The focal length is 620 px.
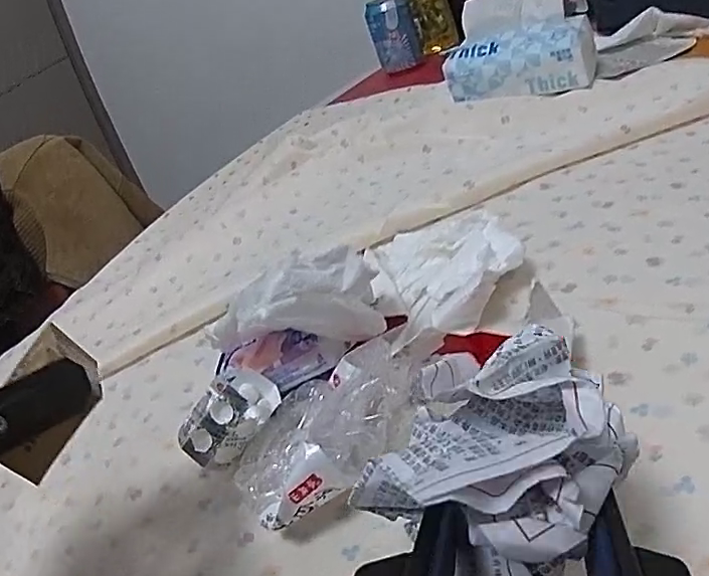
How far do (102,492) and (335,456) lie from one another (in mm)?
184

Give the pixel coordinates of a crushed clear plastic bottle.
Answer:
(335, 425)

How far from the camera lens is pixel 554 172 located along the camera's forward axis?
418 mm

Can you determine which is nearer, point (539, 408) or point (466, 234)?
point (539, 408)

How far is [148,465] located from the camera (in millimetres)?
318

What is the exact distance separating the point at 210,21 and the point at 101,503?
1.407 m

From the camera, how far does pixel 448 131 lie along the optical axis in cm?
52.2

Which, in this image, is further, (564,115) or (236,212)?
(236,212)

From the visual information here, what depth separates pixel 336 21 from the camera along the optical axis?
126.9 cm

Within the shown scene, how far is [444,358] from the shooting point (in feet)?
0.829

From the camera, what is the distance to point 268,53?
4.647ft

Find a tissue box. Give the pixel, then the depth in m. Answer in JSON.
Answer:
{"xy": [521, 58], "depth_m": 0.536}

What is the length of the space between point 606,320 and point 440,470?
0.627 feet

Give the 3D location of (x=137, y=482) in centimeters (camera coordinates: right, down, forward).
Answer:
(-12.3, 9.9, 31.1)

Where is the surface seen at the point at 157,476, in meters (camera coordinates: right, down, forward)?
(-0.109, 0.095, 0.308)

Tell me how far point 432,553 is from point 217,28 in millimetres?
1575

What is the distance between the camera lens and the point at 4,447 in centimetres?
17.1

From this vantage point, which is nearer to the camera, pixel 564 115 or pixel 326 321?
pixel 326 321

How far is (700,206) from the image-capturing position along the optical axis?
32.0cm
